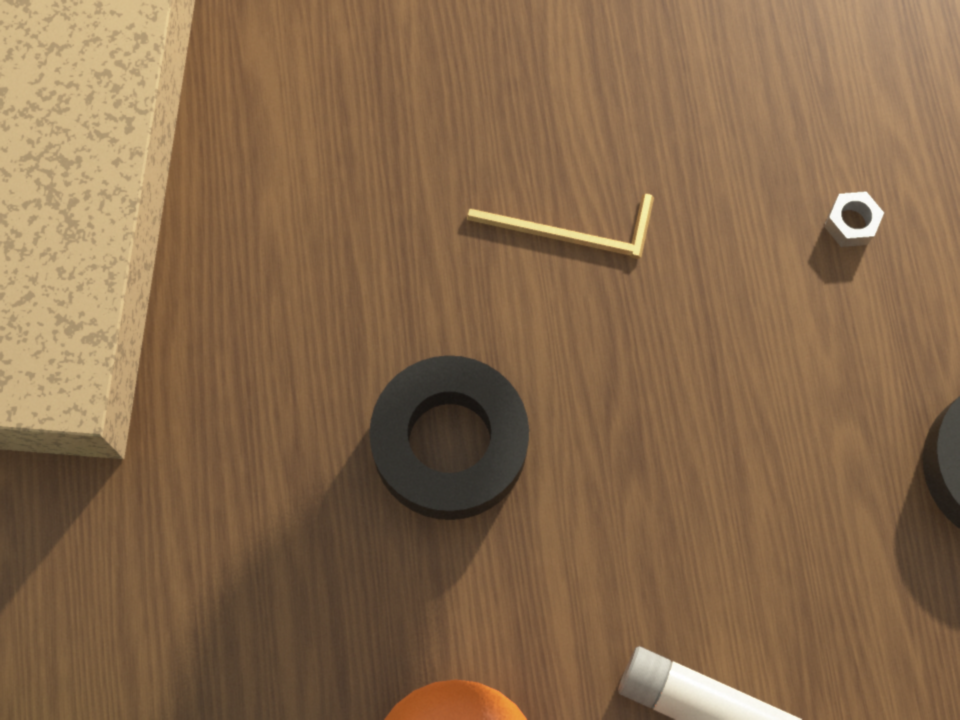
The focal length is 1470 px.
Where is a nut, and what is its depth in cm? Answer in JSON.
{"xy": [859, 206], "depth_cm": 60.3}
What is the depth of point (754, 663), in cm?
55.4
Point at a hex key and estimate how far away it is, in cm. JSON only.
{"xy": [576, 236], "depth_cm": 59.8}
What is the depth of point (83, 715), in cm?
54.5
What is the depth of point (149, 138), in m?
0.574
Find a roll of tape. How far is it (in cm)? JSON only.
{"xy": [428, 394], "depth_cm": 56.3}
